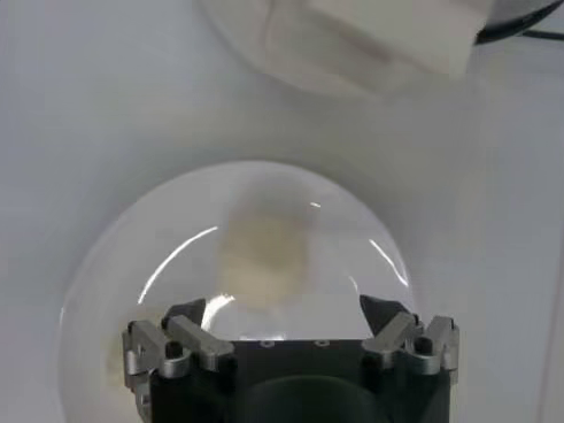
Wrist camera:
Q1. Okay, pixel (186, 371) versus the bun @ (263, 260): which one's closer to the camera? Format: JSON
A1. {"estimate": "pixel (186, 371)"}

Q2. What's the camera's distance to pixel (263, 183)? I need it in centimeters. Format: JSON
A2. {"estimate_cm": 32.2}

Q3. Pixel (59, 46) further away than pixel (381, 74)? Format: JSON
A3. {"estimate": true}

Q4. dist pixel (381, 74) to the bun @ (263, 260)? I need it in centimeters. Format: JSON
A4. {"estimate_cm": 18.4}

